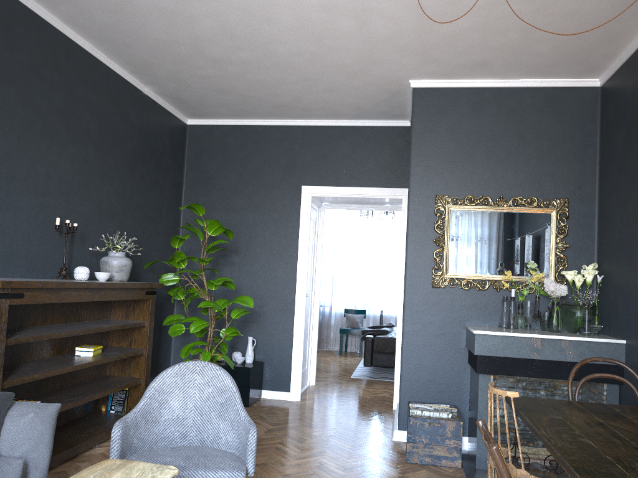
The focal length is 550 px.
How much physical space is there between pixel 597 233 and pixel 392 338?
11.9 feet

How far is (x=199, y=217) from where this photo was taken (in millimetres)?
6127

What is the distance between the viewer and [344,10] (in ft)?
11.7

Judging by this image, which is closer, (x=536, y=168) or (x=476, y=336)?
(x=476, y=336)

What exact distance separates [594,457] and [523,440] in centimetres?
273

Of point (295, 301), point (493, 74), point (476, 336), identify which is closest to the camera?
point (476, 336)

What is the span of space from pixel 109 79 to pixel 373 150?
2673 millimetres

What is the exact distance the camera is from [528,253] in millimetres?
4435

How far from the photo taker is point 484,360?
3.89 metres

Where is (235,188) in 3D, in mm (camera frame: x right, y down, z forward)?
(-916, -656, 6085)

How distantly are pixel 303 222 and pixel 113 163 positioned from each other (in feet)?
6.67

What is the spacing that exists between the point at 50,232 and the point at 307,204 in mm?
2679

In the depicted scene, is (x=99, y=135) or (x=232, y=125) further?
(x=232, y=125)

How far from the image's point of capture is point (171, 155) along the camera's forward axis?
230 inches

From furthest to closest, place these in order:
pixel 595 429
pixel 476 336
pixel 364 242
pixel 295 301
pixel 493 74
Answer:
pixel 364 242 > pixel 295 301 > pixel 493 74 > pixel 476 336 > pixel 595 429

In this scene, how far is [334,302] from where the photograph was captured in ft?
34.1

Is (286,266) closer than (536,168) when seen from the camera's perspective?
No

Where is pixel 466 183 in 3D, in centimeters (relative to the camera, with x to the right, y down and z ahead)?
(122, -54, 458)

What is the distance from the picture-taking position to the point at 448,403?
447 centimetres

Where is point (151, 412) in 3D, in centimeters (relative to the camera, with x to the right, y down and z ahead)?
(-81, 80, 267)

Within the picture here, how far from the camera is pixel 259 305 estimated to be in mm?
5946

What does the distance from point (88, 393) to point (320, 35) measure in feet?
9.98

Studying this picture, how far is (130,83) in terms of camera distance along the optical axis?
4956mm
